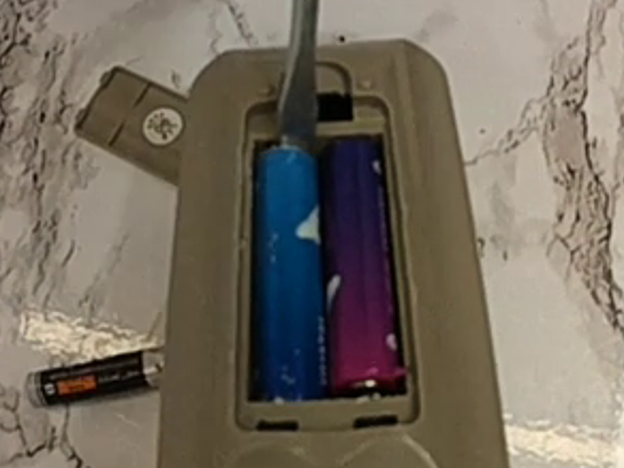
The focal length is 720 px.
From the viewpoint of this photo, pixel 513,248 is 7.2 inches away.
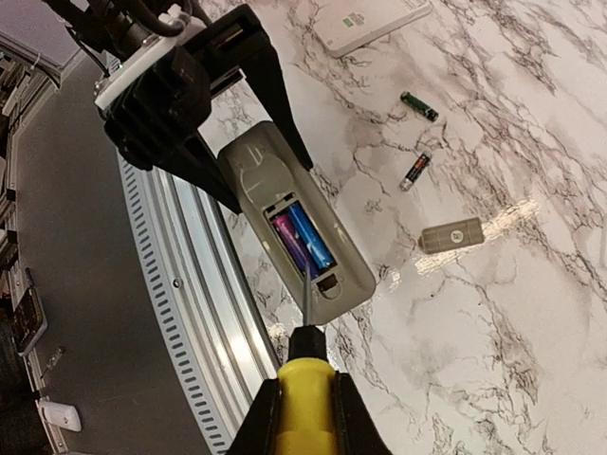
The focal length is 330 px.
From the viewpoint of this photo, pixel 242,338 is 12.8 inches away.
